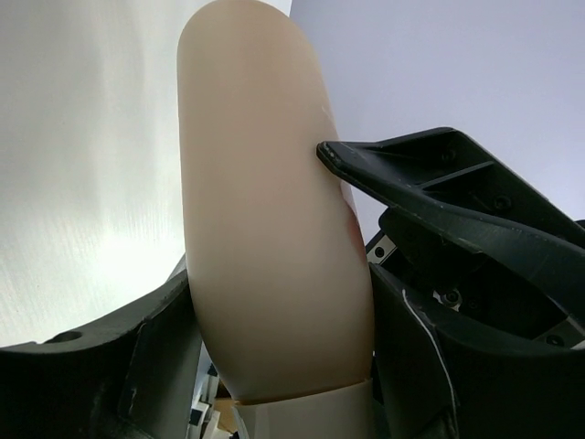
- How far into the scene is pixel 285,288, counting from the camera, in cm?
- 10.1 cm.
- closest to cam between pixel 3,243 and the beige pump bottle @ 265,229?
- The beige pump bottle @ 265,229.
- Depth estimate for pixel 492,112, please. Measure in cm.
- 64.9 cm.
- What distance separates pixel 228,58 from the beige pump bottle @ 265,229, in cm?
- 6.9 cm.
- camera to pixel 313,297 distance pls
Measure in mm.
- 101 mm.
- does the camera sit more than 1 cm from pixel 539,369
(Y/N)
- Y.
